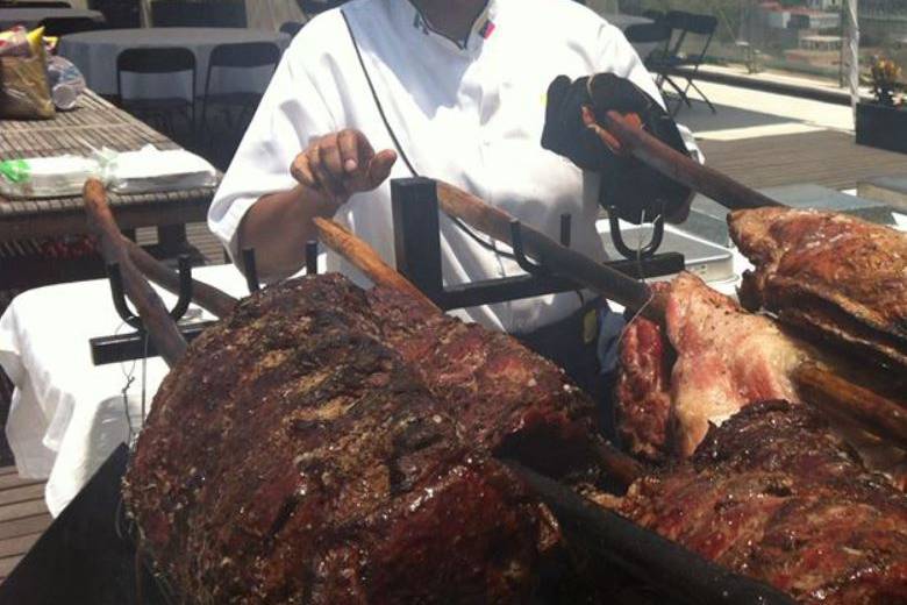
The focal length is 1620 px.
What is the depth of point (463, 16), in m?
2.211
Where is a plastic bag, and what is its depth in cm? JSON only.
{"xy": [156, 170], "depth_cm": 368.3}
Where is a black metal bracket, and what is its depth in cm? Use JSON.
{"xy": [500, 290], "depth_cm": 181.1}
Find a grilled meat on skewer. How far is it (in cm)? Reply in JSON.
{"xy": [712, 376], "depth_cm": 156.5}
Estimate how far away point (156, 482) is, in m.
1.462
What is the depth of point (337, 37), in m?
2.168
